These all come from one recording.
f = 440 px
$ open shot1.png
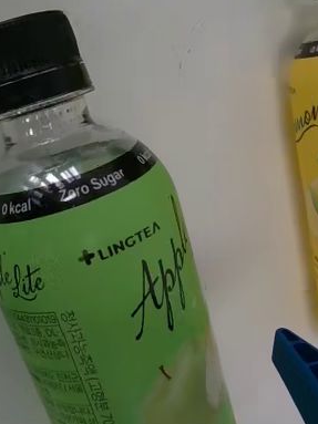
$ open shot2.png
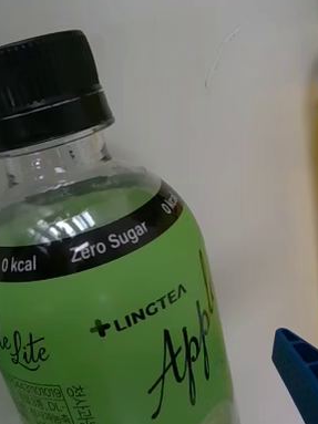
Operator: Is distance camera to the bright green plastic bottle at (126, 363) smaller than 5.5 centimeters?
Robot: No
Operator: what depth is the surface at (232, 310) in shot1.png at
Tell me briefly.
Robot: Close to 22.5 centimeters.
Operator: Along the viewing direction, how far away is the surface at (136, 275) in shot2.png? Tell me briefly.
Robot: It's 9.0 centimeters away.
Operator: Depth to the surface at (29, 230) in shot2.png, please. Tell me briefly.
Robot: Somewhere near 9.1 centimeters.
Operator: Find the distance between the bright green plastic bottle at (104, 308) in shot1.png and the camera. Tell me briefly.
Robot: I'd say 10.9 centimeters.
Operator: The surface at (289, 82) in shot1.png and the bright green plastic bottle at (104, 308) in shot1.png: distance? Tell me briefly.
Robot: approx 15.2 centimeters
